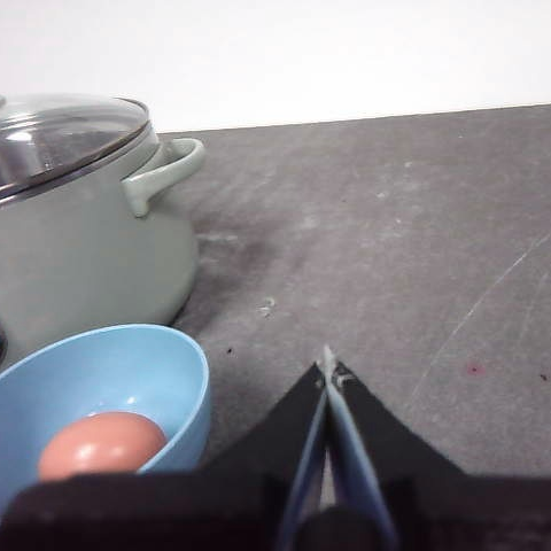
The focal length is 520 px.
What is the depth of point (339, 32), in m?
0.717
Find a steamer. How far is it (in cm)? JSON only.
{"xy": [68, 253], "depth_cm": 28.3}
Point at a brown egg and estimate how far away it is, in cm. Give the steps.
Position in the image: (103, 444)
Edges: (44, 449), (166, 436)
Size in pixels = √((166 − 44)² + (449 − 436)²) = 123 px
Physical size ≈ 5.7 cm
Distance from the camera = focal length × physical size ÷ size in pixels = 520 × 5.7 ÷ 123 = 24.1 cm
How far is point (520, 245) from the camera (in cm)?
40.9
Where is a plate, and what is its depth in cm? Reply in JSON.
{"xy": [21, 419], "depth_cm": 27.0}
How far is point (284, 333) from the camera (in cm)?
35.9
